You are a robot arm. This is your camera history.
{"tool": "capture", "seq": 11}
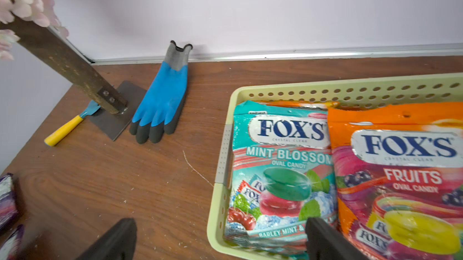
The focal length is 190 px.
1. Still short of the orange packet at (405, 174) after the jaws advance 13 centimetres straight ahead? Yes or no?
no
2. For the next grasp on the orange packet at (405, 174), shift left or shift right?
right
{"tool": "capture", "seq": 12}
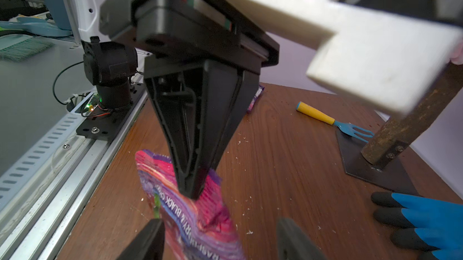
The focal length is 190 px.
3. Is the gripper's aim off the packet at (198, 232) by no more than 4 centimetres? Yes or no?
yes
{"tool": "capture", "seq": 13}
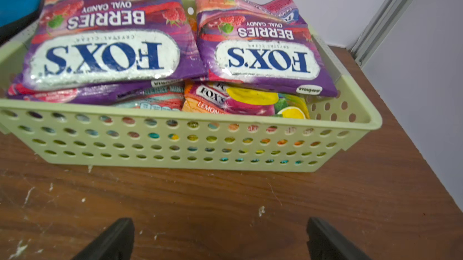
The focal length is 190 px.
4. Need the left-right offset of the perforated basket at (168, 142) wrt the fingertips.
It comes to 3.7 centimetres left.
